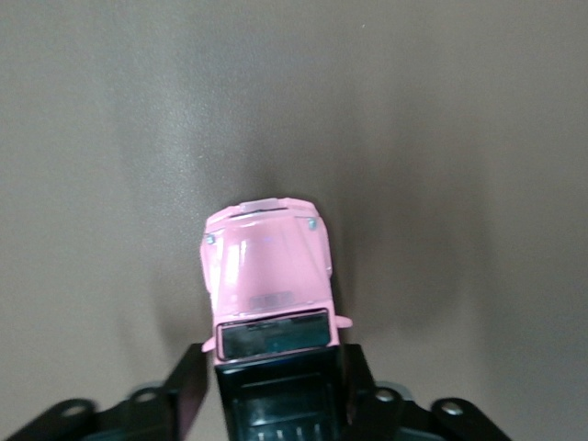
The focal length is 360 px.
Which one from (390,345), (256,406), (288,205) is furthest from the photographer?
(390,345)

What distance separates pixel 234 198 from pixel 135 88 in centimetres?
6.1

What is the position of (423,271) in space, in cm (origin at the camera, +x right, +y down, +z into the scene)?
(5.9, 2.2, 16.5)

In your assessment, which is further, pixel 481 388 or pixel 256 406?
pixel 481 388

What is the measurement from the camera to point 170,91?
149 millimetres

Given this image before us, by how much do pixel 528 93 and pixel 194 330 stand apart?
18.5 centimetres

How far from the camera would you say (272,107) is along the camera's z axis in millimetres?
152

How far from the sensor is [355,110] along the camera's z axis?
0.15 m

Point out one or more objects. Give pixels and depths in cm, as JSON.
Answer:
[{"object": "jeep", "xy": [268, 275], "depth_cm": 13.3}]

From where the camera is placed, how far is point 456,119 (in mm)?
157

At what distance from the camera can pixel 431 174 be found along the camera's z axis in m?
0.16

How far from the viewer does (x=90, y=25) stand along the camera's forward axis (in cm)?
14.4

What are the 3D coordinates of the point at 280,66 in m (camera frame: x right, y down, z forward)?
(-0.007, -0.067, 0.150)

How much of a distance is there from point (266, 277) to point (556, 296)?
14.3 centimetres

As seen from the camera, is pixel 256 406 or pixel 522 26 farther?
pixel 522 26

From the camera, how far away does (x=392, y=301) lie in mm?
166

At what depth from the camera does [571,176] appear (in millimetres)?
164

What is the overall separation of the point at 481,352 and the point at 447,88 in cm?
12.5
